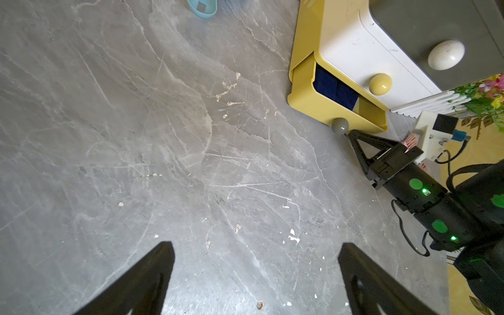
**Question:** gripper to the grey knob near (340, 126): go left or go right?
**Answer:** From what I can see, right.

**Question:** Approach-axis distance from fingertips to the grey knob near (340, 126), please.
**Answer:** Approx. 240 mm.

